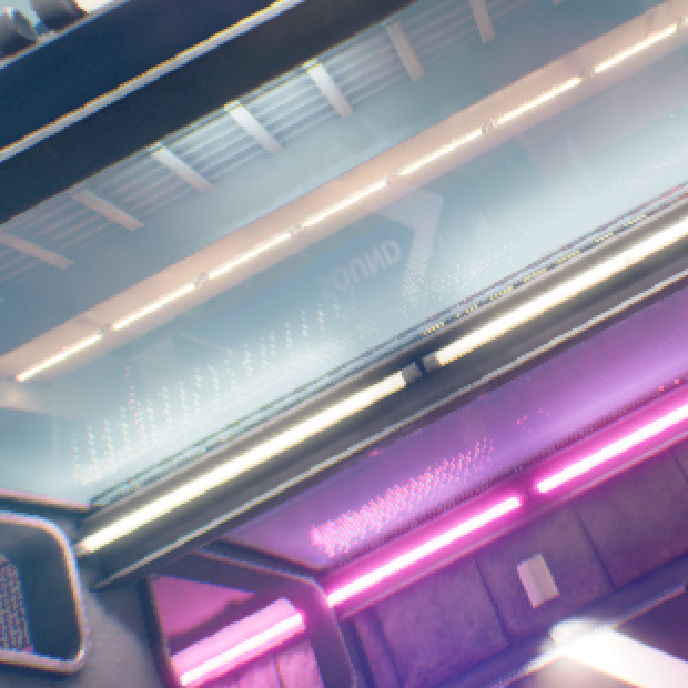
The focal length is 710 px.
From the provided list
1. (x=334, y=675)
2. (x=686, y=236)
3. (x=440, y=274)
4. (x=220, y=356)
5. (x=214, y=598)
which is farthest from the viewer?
(x=220, y=356)

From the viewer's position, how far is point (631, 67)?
15015mm

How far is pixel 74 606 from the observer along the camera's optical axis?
15.0 feet

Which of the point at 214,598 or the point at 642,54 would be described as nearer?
the point at 214,598

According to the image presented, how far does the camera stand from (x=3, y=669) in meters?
4.08

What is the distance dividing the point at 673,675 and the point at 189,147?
1278 centimetres

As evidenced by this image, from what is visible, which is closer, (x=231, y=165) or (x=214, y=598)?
(x=214, y=598)

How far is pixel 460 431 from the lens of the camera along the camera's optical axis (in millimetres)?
8333

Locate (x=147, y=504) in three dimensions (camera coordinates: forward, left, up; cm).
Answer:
(495, 115, -94)

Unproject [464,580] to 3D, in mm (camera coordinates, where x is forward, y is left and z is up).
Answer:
(7949, -1358, -2459)

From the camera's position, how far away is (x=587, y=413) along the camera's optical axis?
7.82m

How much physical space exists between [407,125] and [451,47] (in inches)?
81.9

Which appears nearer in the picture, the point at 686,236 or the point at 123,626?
the point at 686,236

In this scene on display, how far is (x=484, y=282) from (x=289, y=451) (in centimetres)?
2755

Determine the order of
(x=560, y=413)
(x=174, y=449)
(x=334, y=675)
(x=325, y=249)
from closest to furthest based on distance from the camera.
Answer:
(x=334, y=675) → (x=560, y=413) → (x=325, y=249) → (x=174, y=449)

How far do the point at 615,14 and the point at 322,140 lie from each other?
22.8 feet

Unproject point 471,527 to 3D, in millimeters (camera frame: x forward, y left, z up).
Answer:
(7010, -1268, -1698)

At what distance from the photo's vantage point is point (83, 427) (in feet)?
68.6

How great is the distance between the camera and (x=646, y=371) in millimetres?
7640

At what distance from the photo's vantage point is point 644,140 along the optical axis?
1125 inches

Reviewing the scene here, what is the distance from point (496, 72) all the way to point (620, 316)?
1183 centimetres

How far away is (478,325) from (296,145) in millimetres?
12292

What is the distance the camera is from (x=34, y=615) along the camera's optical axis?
4642mm
